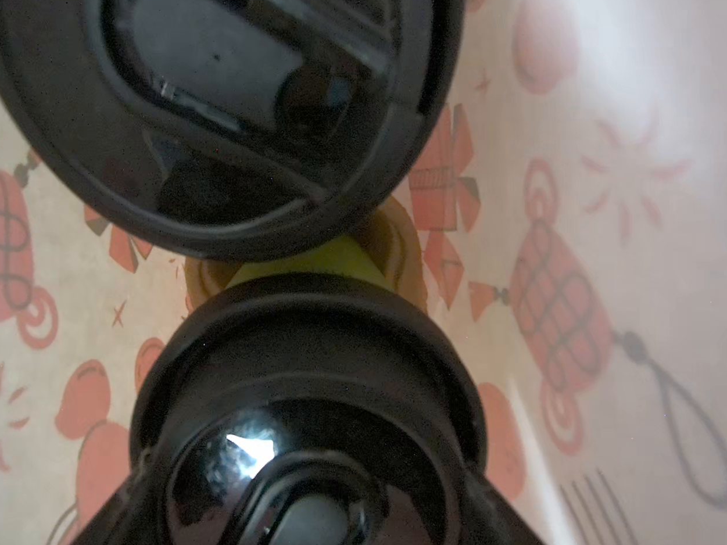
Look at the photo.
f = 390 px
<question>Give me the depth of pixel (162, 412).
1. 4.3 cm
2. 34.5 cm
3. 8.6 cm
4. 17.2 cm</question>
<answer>3. 8.6 cm</answer>
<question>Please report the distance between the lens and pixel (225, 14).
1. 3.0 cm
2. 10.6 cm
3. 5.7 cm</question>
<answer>3. 5.7 cm</answer>
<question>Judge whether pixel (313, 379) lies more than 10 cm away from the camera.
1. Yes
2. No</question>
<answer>2. No</answer>
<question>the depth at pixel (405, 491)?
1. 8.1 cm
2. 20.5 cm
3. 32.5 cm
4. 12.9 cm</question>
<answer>1. 8.1 cm</answer>
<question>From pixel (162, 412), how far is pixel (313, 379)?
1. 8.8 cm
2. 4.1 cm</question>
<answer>2. 4.1 cm</answer>
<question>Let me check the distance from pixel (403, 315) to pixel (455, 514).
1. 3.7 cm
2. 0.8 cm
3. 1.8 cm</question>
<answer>1. 3.7 cm</answer>
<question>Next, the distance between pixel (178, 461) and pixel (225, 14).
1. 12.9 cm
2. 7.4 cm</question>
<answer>2. 7.4 cm</answer>
